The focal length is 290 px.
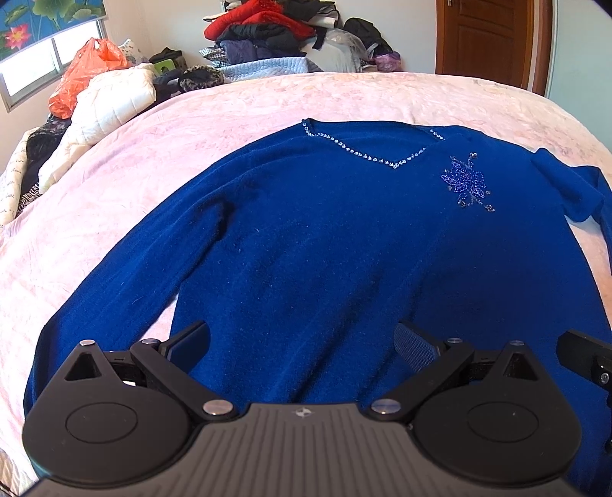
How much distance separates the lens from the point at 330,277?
0.724 ft

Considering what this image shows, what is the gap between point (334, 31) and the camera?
1.543 meters

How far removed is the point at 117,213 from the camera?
333 millimetres

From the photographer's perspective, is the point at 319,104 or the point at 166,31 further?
the point at 166,31

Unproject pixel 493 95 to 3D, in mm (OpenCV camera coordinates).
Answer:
(470, -387, 505)

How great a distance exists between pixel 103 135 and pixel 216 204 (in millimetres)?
661

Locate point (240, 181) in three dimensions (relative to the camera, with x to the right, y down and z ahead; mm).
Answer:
(-69, -80, 307)

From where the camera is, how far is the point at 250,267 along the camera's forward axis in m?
0.234

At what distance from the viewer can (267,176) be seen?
1.064 feet

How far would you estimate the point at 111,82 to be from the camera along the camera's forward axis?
63.5cm

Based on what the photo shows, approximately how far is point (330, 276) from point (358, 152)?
199mm

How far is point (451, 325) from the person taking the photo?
0.584ft

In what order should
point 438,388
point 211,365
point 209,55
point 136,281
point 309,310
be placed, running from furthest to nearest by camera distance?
point 209,55 → point 136,281 → point 309,310 → point 211,365 → point 438,388

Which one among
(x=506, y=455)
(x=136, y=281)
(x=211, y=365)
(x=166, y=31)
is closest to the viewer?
(x=506, y=455)

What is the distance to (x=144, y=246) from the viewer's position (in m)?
0.276

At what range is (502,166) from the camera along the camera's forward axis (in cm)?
30.1

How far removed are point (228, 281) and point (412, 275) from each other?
14.7 centimetres

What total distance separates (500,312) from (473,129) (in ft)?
1.070

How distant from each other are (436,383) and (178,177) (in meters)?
0.397

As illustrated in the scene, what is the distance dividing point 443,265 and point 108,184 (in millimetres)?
502

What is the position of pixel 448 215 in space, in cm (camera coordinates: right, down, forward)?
(14.2, -3.6, 25.1)

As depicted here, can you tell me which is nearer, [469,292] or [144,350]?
[144,350]
